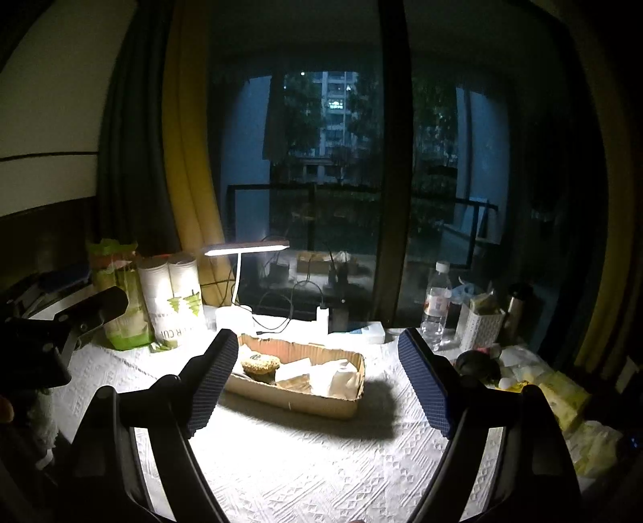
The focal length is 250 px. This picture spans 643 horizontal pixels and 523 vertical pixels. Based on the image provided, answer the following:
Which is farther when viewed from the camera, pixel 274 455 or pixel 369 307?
pixel 369 307

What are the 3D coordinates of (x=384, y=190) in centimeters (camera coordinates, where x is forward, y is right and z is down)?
(62.8, 17.7, -19.2)

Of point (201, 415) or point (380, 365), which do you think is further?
point (380, 365)

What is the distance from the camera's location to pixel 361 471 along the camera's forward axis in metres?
0.261

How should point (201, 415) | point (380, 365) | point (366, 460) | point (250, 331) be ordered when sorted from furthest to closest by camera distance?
point (250, 331), point (380, 365), point (366, 460), point (201, 415)

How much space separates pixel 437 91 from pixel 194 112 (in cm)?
67.3

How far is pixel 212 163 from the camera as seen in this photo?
0.665 meters

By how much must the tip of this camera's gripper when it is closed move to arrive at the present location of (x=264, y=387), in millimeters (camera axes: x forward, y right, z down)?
(234, -90, 167)

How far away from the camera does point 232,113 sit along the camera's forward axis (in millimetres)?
631

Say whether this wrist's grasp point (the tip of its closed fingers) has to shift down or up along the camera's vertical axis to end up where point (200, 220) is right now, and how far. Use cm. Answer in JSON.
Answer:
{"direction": "up", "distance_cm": 15.1}

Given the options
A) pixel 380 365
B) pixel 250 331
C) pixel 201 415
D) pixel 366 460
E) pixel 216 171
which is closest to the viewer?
pixel 201 415

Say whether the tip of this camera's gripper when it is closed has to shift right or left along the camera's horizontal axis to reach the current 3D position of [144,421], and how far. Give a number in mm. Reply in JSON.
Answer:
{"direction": "left", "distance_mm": 55}

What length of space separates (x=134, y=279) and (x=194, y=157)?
0.332 meters

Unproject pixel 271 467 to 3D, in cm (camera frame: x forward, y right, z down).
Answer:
(26.5, -6.8, 29.7)

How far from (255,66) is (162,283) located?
27.00 inches

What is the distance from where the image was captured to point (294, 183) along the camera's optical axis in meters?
0.681

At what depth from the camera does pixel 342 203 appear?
68.5 cm

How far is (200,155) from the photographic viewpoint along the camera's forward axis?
534 millimetres

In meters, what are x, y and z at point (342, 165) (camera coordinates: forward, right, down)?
(0.655, 0.067, -0.274)

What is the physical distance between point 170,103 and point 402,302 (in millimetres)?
855

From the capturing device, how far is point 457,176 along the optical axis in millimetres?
596

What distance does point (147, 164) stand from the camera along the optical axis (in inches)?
20.66

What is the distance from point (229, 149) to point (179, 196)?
0.220 meters

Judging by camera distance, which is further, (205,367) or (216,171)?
(216,171)

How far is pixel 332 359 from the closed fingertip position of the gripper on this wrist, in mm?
375

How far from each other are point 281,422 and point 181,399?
368 mm

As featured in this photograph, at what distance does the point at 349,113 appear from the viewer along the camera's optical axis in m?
0.612
